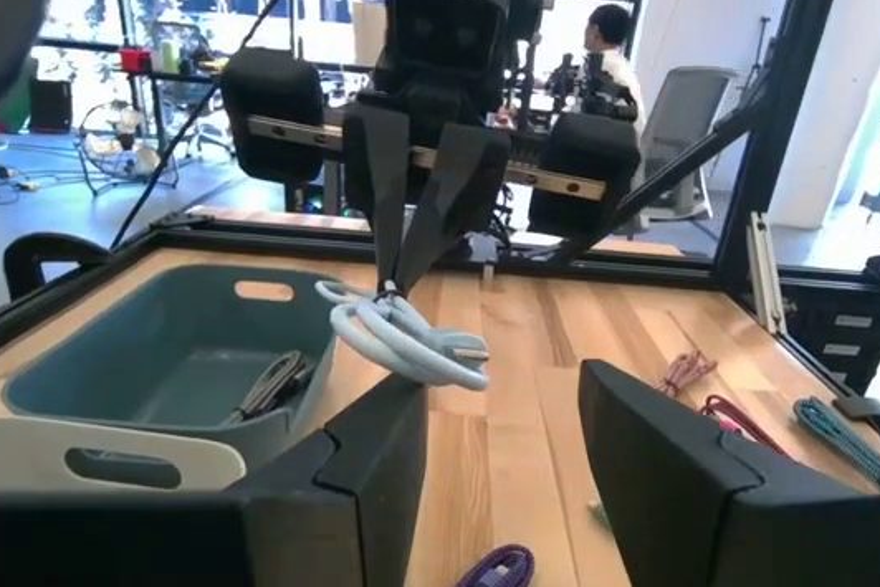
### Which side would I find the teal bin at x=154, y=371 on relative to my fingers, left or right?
left

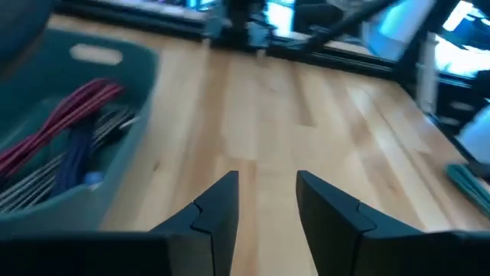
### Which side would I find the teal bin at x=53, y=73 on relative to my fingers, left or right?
left

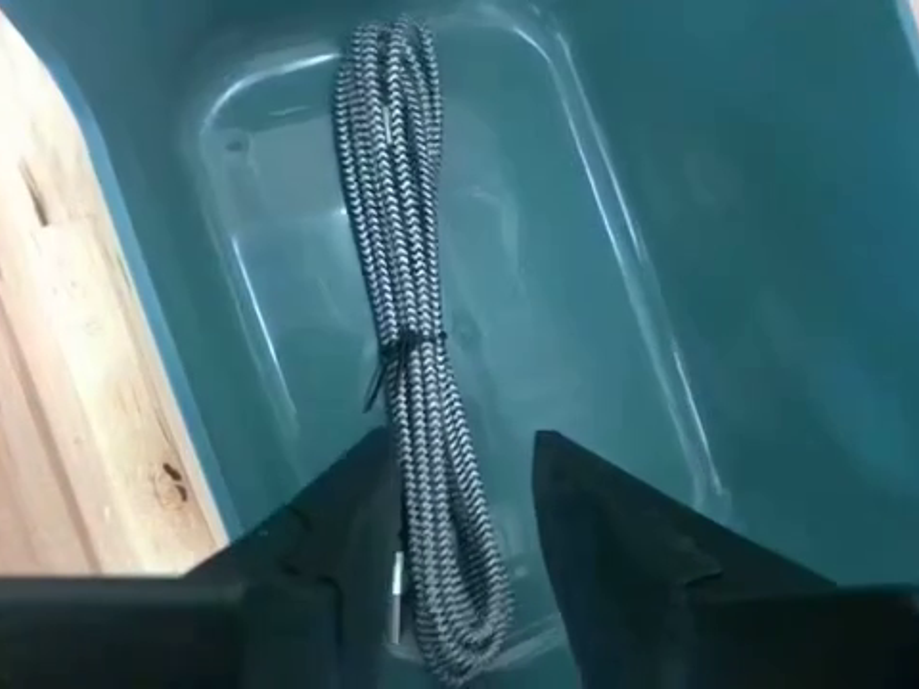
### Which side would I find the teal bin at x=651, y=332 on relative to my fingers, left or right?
right

